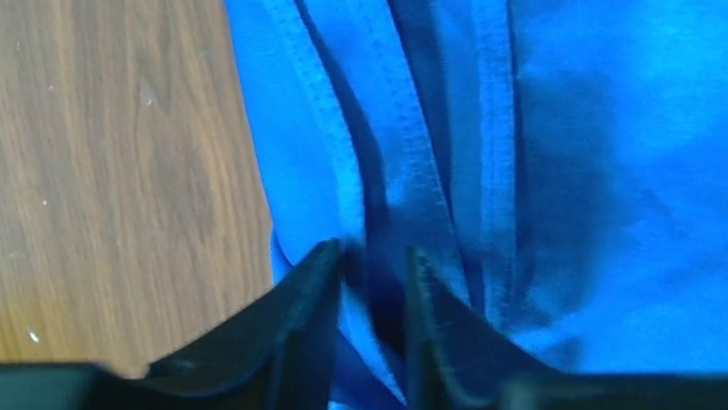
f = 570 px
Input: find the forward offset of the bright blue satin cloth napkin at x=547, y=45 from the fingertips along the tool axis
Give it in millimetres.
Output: About 33 millimetres.
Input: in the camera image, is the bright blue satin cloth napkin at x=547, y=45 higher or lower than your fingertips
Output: Higher.
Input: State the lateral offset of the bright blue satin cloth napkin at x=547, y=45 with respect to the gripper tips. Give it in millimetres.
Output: 44 millimetres to the right.
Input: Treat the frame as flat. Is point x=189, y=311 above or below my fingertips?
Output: Below.
